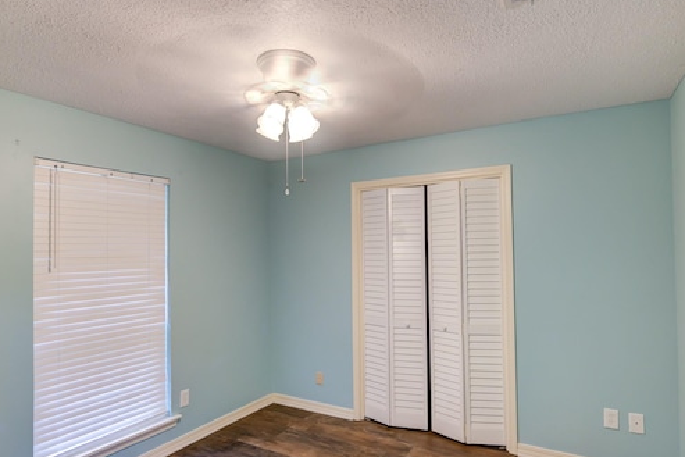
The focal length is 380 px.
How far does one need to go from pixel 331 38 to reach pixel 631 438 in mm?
2868

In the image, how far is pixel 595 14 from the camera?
4.91 feet

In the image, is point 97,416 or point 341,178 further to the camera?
point 341,178

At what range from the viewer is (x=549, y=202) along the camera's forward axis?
2632 millimetres

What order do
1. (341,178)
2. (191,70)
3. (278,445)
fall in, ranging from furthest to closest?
(341,178) → (278,445) → (191,70)

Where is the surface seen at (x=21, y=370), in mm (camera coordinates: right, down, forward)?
(-1749, 775, 2057)

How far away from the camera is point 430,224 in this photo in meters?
3.08

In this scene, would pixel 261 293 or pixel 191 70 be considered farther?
pixel 261 293

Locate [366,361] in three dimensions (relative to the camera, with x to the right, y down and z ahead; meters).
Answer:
(0.21, 1.17, 3.31)

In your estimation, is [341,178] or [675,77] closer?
[675,77]

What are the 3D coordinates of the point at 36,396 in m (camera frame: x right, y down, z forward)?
(-1.72, 0.95, 2.12)

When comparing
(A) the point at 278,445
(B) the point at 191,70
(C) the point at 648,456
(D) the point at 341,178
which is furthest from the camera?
(D) the point at 341,178

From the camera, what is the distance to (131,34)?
63.0 inches

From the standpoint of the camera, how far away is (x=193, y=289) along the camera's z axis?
10.00 ft

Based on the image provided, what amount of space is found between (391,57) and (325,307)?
2.30 meters

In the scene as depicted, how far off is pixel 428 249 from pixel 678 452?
6.35 ft

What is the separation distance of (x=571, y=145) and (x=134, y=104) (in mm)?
2811

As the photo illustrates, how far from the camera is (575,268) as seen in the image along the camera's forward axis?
2525mm

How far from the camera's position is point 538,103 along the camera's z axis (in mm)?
2398

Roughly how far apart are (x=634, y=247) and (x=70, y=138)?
3.52m

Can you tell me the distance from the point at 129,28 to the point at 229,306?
2323 millimetres

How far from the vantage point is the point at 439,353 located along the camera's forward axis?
3.00m

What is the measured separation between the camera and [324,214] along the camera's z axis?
140 inches
